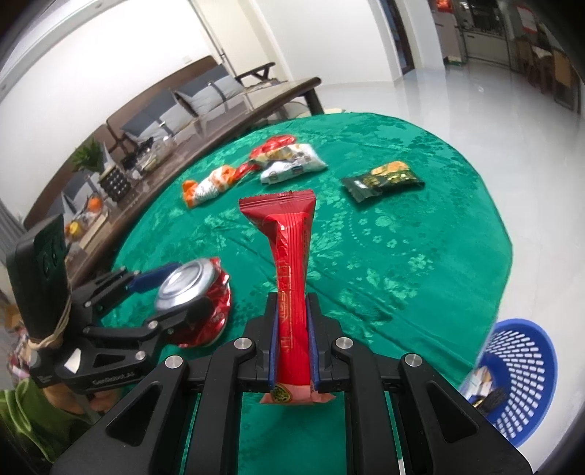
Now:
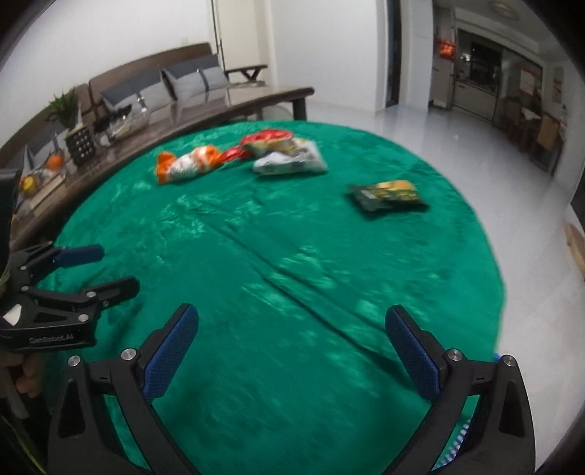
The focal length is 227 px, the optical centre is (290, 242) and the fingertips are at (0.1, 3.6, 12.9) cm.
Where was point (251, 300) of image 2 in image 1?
[259, 297]
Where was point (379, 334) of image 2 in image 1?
[355, 319]
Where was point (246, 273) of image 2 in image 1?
[257, 276]
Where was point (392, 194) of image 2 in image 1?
[383, 179]
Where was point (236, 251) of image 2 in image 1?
[249, 259]
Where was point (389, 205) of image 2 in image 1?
[379, 191]
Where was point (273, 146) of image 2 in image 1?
[273, 156]
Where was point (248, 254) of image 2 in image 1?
[258, 260]
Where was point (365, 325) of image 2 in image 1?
[345, 311]
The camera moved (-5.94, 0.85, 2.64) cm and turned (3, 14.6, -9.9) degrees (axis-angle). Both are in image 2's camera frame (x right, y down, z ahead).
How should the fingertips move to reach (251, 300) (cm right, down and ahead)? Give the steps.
Same point in image 1: (259, 297)
Lens distortion: small
Without the rotation = (259, 297) rotated by (-3, -14.6, 9.9) degrees = (185, 303)
Disparity in x = 185 - 251 = -66 px
Pixels from centre = 185 - 290 = -105 px
Depth = (focal length * move right - pixels from centre * move ahead) / disparity = (227 * (-5.94) - (-105) * 2.64) / (-66) = (-1348.38 - (-277.2)) / (-66) = -1071.18 / (-66) = 16.2 cm
Right of the camera: about -2.8 cm
Down from the camera: about 4.3 cm
Offset = (right, down, depth) - fingertips = (-2.8, 4.3, 16.2) - (0.1, 3.6, 12.9) = (-2.9, 0.7, 3.3) cm
Would the fingertips close on that exact spot? no
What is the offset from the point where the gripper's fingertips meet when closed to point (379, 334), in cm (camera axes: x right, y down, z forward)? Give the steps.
Same point in image 1: (355, 319)
Lens distortion: large, but it has little effect on this depth
Without the rotation = (355, 319) rotated by (-3, -14.6, 9.9) degrees = (282, 335)
Disparity in x = 282 - 379 = -97 px
Pixels from centre = 282 - 290 = -8 px
Depth = (focal length * move right - pixels from centre * move ahead) / disparity = (227 * (-5.94) - (-8) * 2.64) / (-97) = (-1348.38 - (-21.12)) / (-97) = -1327.26 / (-97) = 13.7 cm
Right of the camera: about 6.1 cm
Down from the camera: about 6.3 cm
Offset = (right, down, depth) - fingertips = (6.1, 6.3, 13.7) - (0.1, 3.6, 12.9) = (6.0, 2.7, 0.8) cm
Would the fingertips close on that exact spot? no
